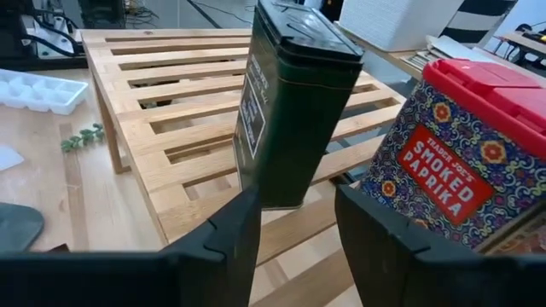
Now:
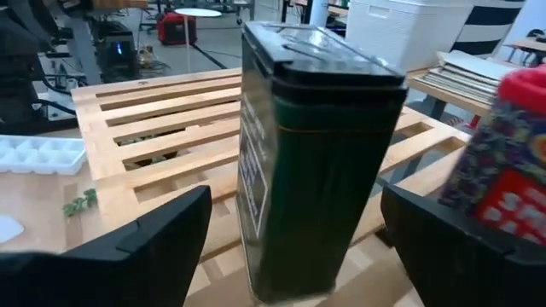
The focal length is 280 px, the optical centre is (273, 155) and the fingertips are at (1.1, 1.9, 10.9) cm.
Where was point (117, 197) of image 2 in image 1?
[137, 128]
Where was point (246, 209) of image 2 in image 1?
[244, 142]
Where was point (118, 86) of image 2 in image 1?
[124, 33]
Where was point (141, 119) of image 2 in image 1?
[149, 67]
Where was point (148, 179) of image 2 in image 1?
[161, 117]
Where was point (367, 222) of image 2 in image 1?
[325, 169]
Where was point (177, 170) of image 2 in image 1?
[182, 113]
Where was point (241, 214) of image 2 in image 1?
[238, 149]
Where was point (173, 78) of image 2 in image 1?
[176, 32]
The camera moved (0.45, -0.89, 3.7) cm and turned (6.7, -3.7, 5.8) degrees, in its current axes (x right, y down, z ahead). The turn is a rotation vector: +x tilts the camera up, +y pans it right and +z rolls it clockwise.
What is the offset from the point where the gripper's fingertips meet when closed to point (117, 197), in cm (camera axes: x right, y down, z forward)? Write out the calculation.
Match in image 1: (137, 128)
Lens distortion: small
With the camera's turn undone = (137, 128) rotated by (-6.7, 3.7, -5.8) degrees = (159, 174)
Parallax in x = 159 - 117 = 42 px
Pixels from centre = 159 - 273 = -114 px
Depth = (focal length * move right - pixels from centre * move ahead) / parallax = (280 * 0.45 - (-114) * 3.7) / 42 = (126 - (-421.8)) / 42 = 547.8 / 42 = 13.0 cm
Right of the camera = (x - centre x) * depth / focal length = (117 - 273) * 13.0 / 280 = -7.2 cm
Down from the camera = (y - centre y) * depth / focal length = (197 - 155) * 13.0 / 280 = 1.9 cm
From the fingertips = (right, down, depth) - fingertips = (-7.2, 1.9, 13.0) - (1.1, 1.9, 10.9) = (-8.3, 0.0, 2.1) cm
Would closing now pinch that exact spot? no
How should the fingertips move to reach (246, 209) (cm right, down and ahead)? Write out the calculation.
Match in image 1: (244, 142)
Lens distortion: small
With the camera's turn undone = (244, 142) rotated by (-6.7, 3.7, -5.8) degrees = (263, 177)
Parallax in y = 177 - 209 = -32 px
Pixels from centre = 177 - 155 = 22 px
Depth = (focal length * move down - pixels from centre * move ahead) / parallax = (280 * (-0.89) - 22 * 3.7) / (-32) = (-249.2 - 81.4) / (-32) = -330.6 / (-32) = 10.3 cm
Right of the camera = (x - centre x) * depth / focal length = (246 - 273) * 10.3 / 280 = -1.0 cm
Down from the camera = (y - centre y) * depth / focal length = (209 - 155) * 10.3 / 280 = 2.0 cm
From the fingertips = (right, down, depth) - fingertips = (-1.0, 2.0, 10.3) - (1.1, 1.9, 10.9) = (-2.1, 0.1, -0.6) cm
Would closing now pinch that exact spot? maybe
